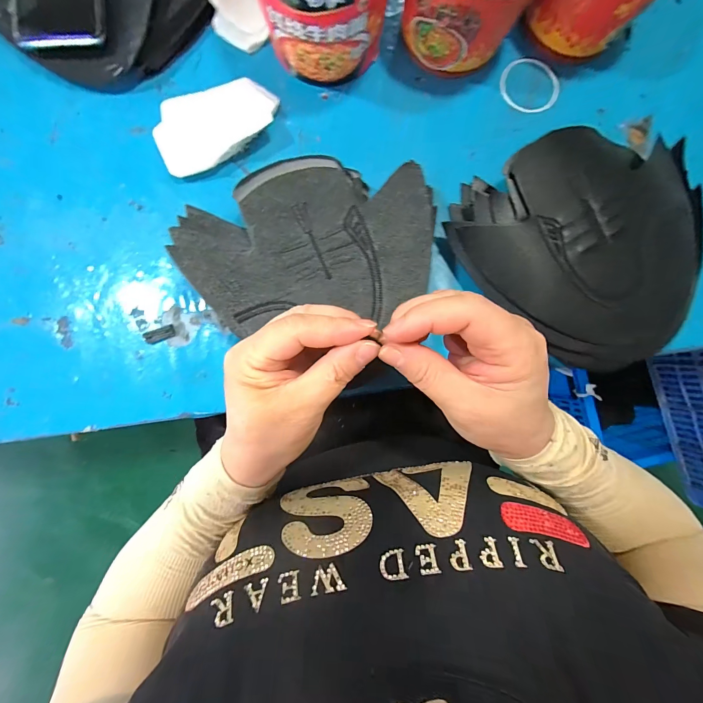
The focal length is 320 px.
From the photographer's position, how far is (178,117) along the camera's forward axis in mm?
276

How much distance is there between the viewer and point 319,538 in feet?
0.607

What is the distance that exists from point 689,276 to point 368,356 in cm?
31.0

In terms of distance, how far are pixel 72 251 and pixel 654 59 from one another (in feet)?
1.952

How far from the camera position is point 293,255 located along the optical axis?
0.255m

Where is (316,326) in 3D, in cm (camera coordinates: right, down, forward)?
(-1.9, -1.3, 17.0)

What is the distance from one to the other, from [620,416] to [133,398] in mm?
1093

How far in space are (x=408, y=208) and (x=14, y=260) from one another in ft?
1.159

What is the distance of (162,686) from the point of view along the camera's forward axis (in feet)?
0.494

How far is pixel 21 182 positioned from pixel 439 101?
39.5 centimetres

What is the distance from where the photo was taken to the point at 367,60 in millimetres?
297

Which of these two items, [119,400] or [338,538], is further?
[119,400]

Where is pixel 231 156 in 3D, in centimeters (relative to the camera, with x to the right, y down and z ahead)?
(-11.0, -17.8, 28.9)

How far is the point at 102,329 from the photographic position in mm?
290

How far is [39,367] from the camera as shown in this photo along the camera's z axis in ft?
0.928

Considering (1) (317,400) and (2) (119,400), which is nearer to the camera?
(1) (317,400)

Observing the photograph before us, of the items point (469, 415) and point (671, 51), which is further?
point (671, 51)

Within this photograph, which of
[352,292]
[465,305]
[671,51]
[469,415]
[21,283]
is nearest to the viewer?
[465,305]

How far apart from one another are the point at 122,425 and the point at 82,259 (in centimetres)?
15.5

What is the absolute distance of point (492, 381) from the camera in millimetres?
167

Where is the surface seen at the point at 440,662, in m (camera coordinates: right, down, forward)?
(0.038, 0.133, 0.135)

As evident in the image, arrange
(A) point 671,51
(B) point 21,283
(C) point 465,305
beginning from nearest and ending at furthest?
1. (C) point 465,305
2. (B) point 21,283
3. (A) point 671,51

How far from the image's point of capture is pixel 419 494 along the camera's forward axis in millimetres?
198
